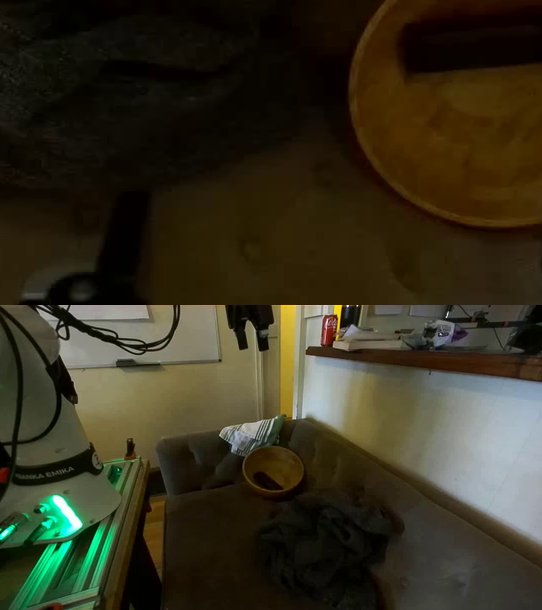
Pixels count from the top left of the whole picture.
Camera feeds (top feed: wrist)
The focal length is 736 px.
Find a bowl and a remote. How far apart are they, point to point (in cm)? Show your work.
Bowl: pixel (492, 150), depth ≈ 80.9 cm
Remote: pixel (485, 43), depth ≈ 75.2 cm
Difference across the image ≈ 11.5 cm
Depth difference = 80.9 - 75.2 = 5.7 cm
Straight-line distance = √(difference across the image² + depth difference²) = √(11.5² + 5.7²) = 12.8 cm
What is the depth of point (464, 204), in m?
0.77
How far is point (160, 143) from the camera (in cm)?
65.8
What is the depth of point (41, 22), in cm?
60.6
